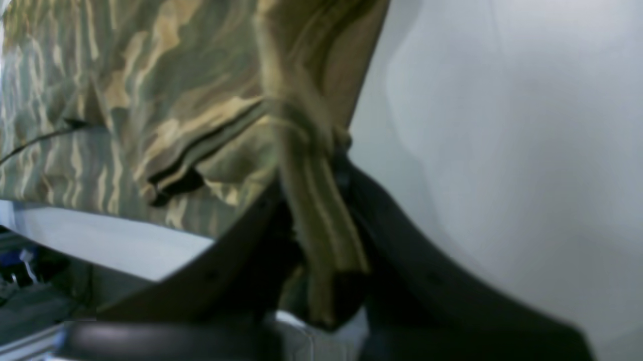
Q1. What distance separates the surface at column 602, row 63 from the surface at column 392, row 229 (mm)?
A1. Around 86mm.

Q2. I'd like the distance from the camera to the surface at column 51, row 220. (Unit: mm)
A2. Around 366mm.

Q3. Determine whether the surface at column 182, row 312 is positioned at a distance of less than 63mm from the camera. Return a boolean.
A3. True

